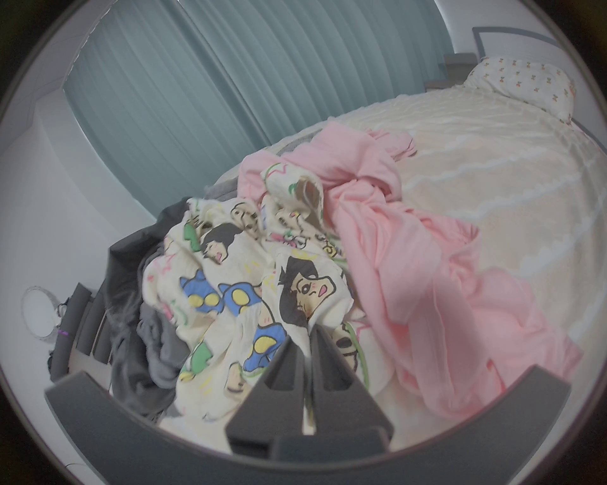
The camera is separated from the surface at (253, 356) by 8.9 cm.
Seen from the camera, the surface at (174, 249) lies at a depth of 12.8 cm.
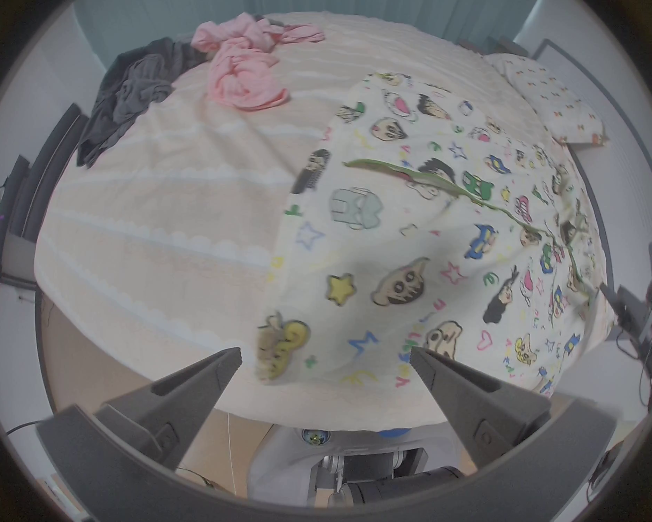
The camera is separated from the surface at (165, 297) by 12.9 cm.
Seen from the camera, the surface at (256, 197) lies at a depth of 15.2 cm.
